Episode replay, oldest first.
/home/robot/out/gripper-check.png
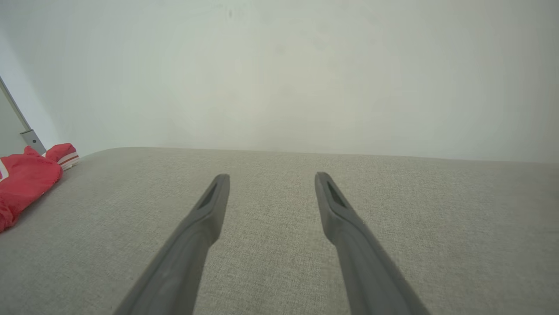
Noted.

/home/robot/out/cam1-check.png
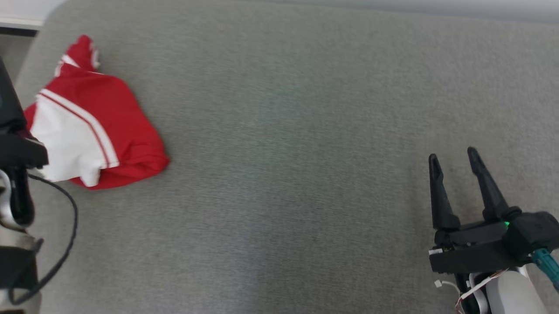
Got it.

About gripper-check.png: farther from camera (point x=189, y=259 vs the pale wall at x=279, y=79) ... The pale wall at x=279, y=79
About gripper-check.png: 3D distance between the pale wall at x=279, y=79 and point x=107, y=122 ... 640 mm
